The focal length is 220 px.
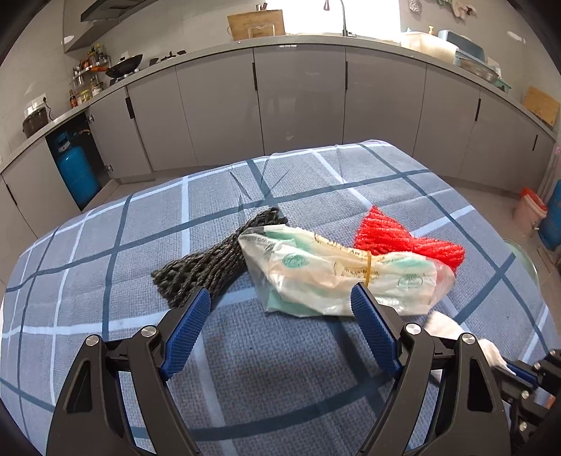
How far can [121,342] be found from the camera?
64 mm

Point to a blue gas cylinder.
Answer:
(75, 172)

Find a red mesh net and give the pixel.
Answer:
(396, 235)

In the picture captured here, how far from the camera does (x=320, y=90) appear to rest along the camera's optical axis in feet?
2.814

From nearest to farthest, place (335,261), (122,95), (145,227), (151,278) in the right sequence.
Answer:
(335,261) < (151,278) < (145,227) < (122,95)

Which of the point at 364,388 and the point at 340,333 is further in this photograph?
the point at 340,333

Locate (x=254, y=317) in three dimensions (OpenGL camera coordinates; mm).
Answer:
(-18, -66, -156)

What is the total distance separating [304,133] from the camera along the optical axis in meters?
1.036

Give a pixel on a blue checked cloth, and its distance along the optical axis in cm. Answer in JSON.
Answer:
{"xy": [105, 281], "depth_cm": 18.3}

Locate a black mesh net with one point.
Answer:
(214, 259)

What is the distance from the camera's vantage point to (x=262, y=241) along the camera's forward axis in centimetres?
14.1

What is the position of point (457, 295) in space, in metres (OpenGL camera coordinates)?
(0.172, -0.062, -0.146)

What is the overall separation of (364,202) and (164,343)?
242 mm

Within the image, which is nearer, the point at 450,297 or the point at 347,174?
the point at 450,297

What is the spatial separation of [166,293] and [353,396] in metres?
0.145

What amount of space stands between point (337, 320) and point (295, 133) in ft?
3.471

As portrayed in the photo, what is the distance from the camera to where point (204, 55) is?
754mm

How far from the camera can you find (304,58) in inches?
29.55

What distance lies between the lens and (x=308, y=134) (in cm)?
104.0

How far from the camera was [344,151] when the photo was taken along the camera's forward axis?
33.9 cm

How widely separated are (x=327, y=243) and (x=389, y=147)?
1.114 feet
